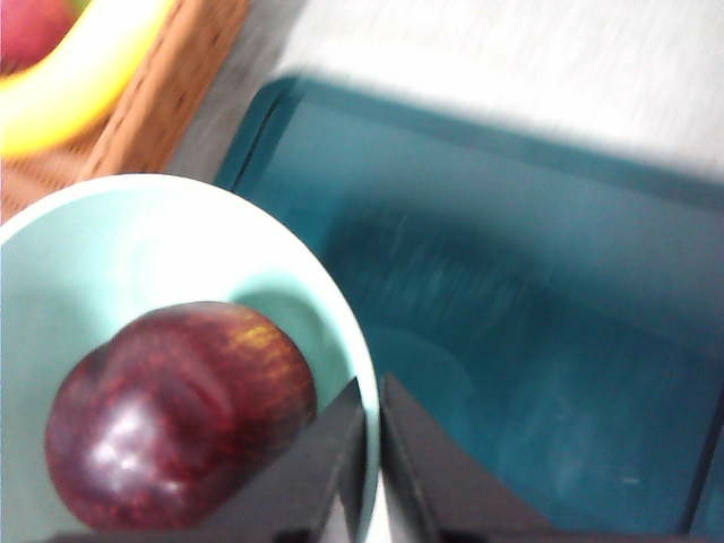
larger camera distance pixel (377, 37) or pixel (123, 518) = pixel (377, 37)
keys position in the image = not found
camera-to-plum at pixel (182, 413) distance (meters) = 0.10
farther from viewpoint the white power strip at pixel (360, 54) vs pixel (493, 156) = can't see any white power strip
